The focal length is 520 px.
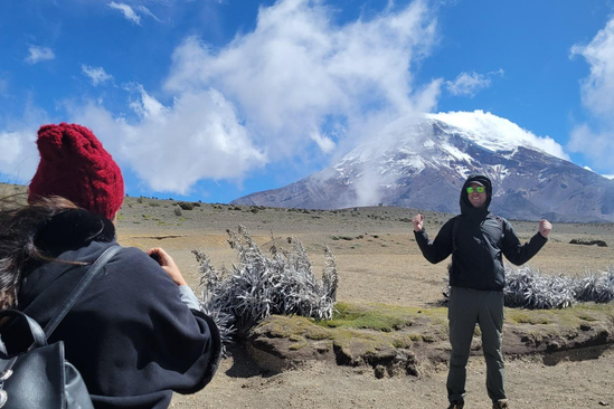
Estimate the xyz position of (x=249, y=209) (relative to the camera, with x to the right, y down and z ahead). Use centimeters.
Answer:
(-517, 52, 4860)

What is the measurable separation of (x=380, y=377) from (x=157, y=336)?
394cm

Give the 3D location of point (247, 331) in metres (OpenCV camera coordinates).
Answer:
(-0.63, 1.38, 5.66)

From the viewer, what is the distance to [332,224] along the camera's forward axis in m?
42.4

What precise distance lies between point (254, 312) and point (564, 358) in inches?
145

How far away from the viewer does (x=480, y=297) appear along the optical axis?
13.5ft

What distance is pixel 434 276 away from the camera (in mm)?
13406

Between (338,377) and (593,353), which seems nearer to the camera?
(338,377)

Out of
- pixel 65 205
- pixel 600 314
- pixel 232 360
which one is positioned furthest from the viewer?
pixel 600 314

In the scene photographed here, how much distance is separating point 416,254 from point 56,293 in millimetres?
21110

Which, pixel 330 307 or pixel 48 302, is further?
pixel 330 307

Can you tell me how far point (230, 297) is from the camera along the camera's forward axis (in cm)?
588

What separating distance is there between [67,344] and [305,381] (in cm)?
368

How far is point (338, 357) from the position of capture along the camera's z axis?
5.10m

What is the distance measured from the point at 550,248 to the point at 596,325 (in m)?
19.4

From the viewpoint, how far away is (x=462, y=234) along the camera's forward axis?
4.34 m

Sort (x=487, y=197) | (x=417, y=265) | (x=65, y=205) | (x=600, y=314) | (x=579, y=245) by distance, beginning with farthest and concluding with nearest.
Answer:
(x=579, y=245) → (x=417, y=265) → (x=600, y=314) → (x=487, y=197) → (x=65, y=205)

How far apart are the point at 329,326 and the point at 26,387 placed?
186 inches

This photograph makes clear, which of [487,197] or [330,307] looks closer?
[487,197]

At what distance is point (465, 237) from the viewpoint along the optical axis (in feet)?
14.1

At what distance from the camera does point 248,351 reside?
17.8ft

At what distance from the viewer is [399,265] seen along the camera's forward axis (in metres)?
16.3

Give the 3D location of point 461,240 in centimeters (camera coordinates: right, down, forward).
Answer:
(130, 31, 431)
